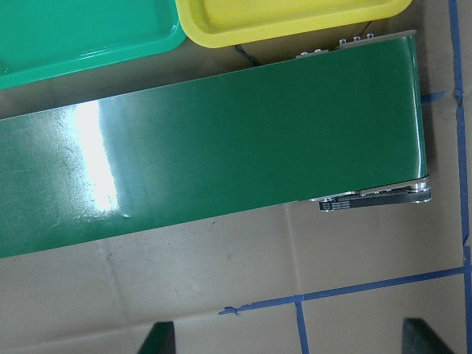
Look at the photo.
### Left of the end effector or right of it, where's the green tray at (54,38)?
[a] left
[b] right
a

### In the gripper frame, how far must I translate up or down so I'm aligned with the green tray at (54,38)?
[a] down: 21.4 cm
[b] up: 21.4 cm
b

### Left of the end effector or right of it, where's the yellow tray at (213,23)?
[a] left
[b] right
a

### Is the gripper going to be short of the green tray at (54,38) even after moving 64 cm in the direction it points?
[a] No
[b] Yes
a

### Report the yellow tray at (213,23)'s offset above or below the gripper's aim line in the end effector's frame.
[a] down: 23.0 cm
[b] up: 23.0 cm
b

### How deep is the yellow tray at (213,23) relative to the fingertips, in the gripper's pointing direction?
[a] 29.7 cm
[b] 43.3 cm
a

